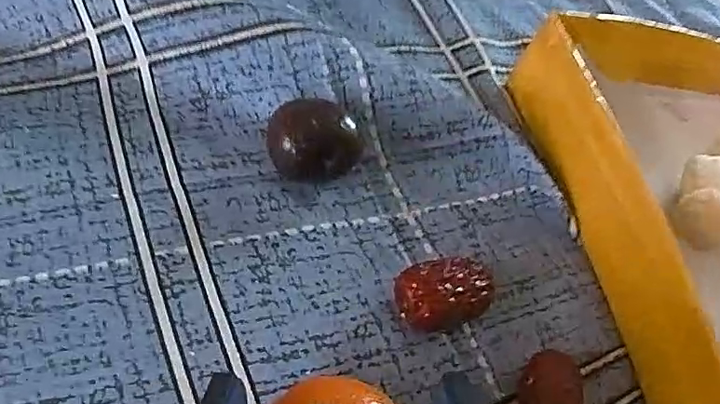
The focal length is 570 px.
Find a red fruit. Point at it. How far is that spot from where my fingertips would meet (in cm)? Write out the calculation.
Where the fingertips would meet: at (339, 388), depth ≈ 13.1 cm
Red fruit: at (438, 294), depth ≈ 15.6 cm
Ahead = object depth - fingertip depth = 15.6 - 13.1 = 2.5 cm
Right of the fingertips ≈ 2.7 cm
Down from the fingertips ≈ -1.9 cm
Straight-line distance = sqrt(ahead^2 + right^2 + down^2) = sqrt(2.5^2 + 2.7^2 + (-1.9)^2) = 4.1 cm
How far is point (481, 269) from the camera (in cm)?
16.2
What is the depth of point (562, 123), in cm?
20.0
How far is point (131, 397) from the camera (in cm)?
13.1
